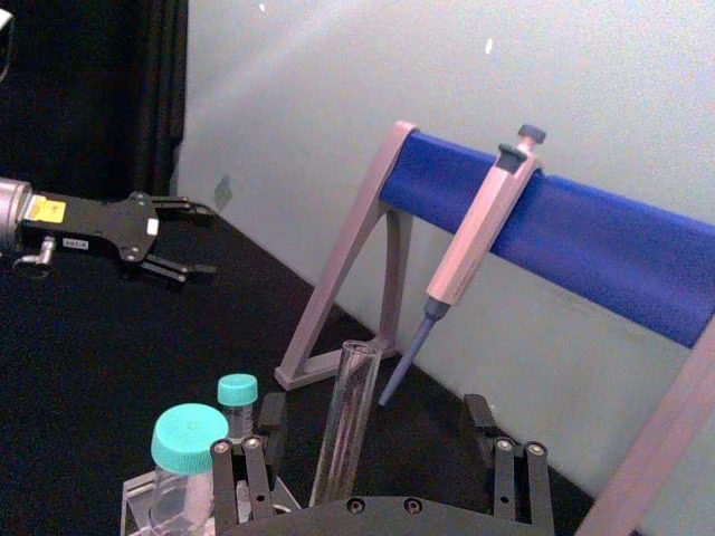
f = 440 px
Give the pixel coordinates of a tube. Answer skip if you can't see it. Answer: (344,429)
